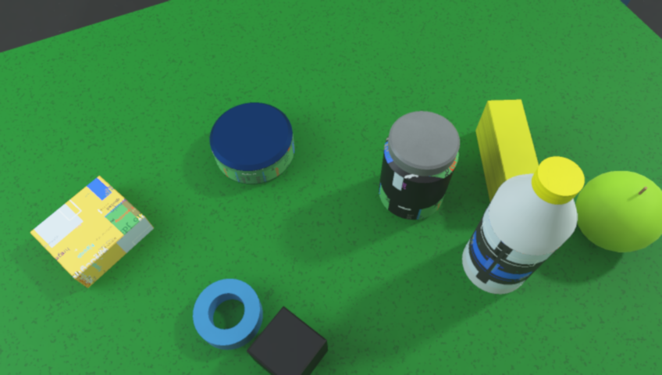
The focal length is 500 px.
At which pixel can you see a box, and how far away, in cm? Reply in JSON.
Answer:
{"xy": [92, 231], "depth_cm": 46.5}

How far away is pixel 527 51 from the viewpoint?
60.1 cm

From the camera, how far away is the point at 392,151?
0.42 meters

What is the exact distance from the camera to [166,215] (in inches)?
19.79

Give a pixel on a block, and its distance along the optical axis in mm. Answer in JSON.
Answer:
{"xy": [504, 143], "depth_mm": 474}

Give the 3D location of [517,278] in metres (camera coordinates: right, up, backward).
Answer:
(0.157, -0.076, -0.419)

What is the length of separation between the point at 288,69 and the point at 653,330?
454 millimetres

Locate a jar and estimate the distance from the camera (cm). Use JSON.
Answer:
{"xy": [418, 164], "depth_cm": 41.0}

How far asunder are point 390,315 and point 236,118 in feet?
0.82

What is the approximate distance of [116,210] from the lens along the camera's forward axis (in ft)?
1.56

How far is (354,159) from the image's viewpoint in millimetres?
531

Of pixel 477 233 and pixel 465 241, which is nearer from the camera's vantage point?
pixel 477 233

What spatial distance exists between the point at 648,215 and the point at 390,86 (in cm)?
29.0

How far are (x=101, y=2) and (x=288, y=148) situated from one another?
6.206ft

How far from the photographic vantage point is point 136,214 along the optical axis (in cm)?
47.3

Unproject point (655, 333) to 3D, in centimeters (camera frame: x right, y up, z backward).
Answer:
(28.5, -12.9, -43.8)

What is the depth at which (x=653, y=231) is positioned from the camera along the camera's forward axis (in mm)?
426

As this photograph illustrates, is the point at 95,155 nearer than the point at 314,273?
No

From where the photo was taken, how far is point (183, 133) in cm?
55.1

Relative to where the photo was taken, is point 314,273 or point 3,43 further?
point 3,43
